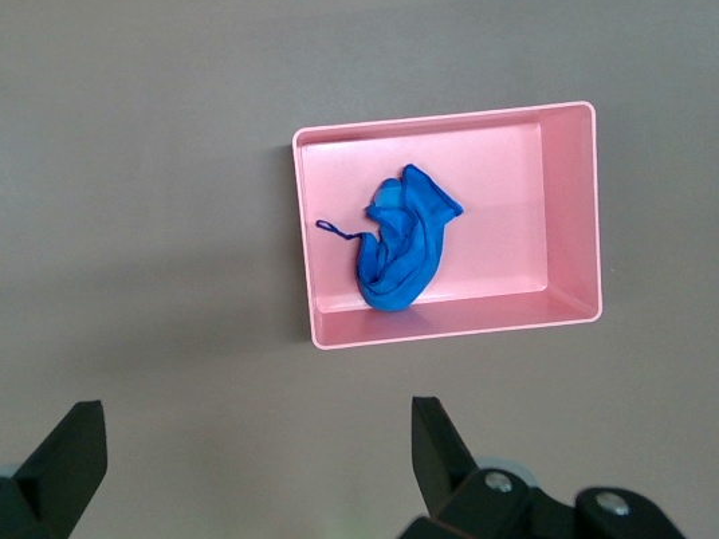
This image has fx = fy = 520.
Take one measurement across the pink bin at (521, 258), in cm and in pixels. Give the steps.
Actual size: about 33.4 cm
Edges: (303, 239), (597, 211)
Apparent size = sqrt((597 - 303)^2 + (239 - 211)^2) = 295 px
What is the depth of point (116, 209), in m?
0.656
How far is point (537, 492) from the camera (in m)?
0.104
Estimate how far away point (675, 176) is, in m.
0.653
